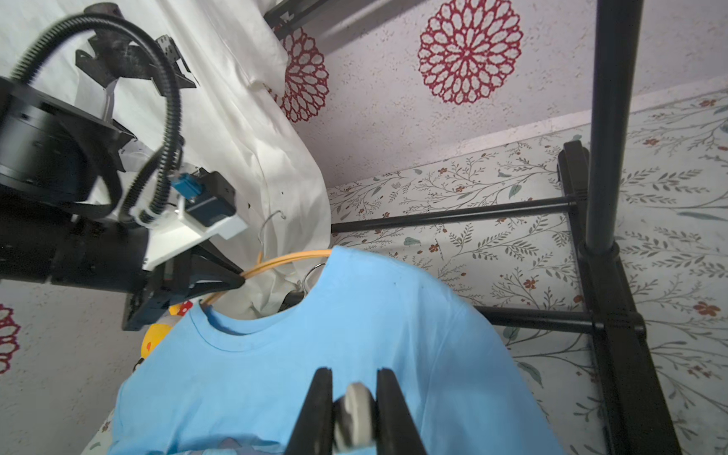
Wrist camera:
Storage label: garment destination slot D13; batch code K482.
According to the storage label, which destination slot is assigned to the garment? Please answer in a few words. Slot D13.
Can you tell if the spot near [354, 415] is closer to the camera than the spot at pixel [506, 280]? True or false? True
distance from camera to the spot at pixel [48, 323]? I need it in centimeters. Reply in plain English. Approximately 53.4 centimetres.
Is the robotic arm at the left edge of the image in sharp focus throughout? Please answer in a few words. No, it is partly blurred.
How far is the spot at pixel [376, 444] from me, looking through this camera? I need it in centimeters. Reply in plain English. It's 6.7 centimetres away.
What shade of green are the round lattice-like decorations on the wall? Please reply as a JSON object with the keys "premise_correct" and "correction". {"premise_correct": false, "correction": "The round lattice-like decorations on the wall are red, not green."}
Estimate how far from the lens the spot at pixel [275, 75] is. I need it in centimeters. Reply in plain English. It's 42.3 centimetres away.
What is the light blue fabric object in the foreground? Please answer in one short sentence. It is a light blue garment that appears to be a shirt on a hanger.
